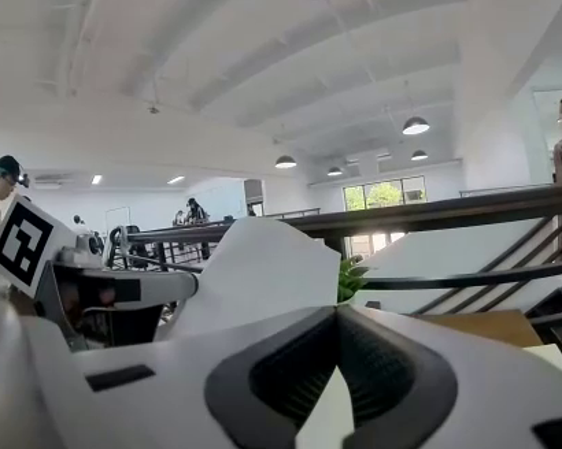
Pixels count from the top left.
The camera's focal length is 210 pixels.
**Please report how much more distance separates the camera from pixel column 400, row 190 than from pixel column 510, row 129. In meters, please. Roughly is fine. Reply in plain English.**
Pixel column 400, row 190 sits deeper in the scene than pixel column 510, row 129, by 3.3 m.

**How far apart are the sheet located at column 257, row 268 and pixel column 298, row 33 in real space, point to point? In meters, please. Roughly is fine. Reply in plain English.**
The segment joining the sheet located at column 257, row 268 and pixel column 298, row 33 has a length of 3.7 m.

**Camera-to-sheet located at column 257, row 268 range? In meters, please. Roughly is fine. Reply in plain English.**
The distance between the camera and the sheet located at column 257, row 268 comes out to 0.2 m.

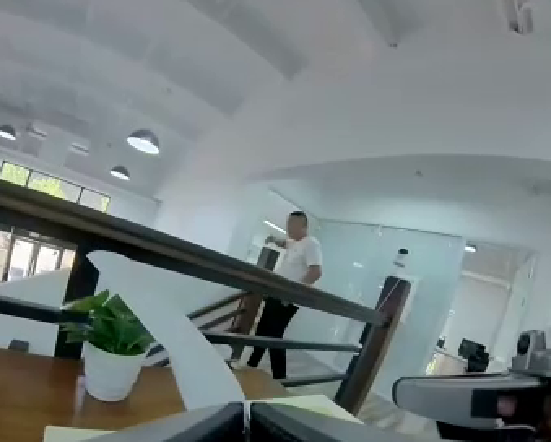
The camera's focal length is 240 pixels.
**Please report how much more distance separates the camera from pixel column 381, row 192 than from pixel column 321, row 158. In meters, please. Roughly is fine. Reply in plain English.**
Pixel column 381, row 192 sits deeper in the scene than pixel column 321, row 158, by 1.3 m.

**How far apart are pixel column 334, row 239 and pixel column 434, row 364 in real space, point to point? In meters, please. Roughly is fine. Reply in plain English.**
The segment joining pixel column 334, row 239 and pixel column 434, row 364 has a length of 3.6 m.

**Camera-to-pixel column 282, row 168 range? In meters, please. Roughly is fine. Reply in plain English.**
The distance between the camera and pixel column 282, row 168 comes out to 2.8 m.

